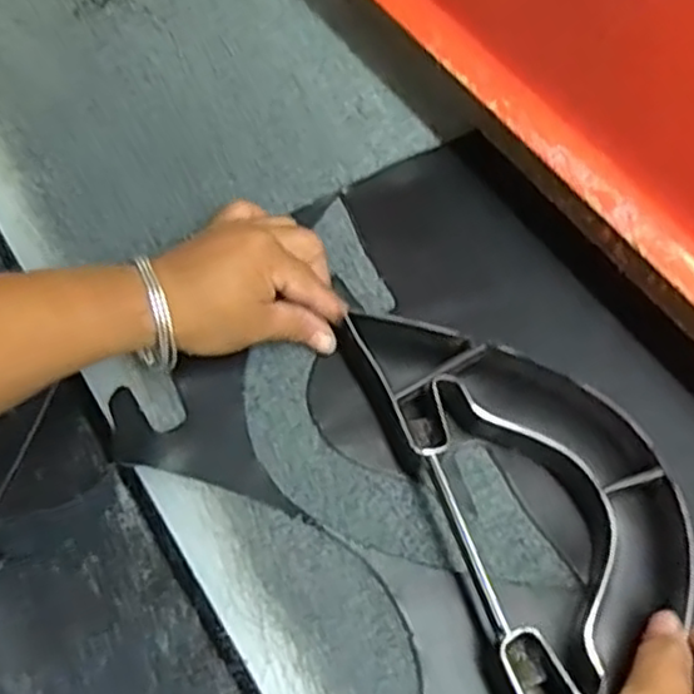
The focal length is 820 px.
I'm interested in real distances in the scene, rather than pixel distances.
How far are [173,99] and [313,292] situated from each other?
209mm

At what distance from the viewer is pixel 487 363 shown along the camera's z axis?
496 mm

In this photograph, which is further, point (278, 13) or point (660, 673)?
point (278, 13)

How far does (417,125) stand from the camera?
569 mm

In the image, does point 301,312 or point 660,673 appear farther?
point 301,312

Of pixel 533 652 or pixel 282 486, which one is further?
pixel 282 486

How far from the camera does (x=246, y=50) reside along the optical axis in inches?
22.98

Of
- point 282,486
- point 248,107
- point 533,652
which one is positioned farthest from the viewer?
point 248,107

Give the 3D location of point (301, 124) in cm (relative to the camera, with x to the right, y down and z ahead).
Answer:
(-3.3, -15.7, 56.4)

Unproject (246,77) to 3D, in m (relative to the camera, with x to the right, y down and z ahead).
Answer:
(-0.073, -0.196, 0.573)

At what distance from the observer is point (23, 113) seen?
55.5cm

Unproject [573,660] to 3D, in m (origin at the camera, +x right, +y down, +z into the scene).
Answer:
(0.111, 0.154, 0.430)

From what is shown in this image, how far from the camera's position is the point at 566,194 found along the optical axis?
1.601 feet

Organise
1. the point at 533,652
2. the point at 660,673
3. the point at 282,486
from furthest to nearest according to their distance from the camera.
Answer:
the point at 282,486, the point at 533,652, the point at 660,673

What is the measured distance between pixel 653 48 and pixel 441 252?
176 millimetres

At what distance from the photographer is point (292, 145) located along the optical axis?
21.84 inches

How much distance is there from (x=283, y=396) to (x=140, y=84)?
0.860ft

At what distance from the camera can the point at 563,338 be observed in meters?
0.523

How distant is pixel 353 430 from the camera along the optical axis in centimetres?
47.6

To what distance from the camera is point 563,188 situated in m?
0.488

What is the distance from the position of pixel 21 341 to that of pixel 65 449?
11.9 cm

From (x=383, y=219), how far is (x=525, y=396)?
0.480ft

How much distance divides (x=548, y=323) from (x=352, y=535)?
18.7 cm
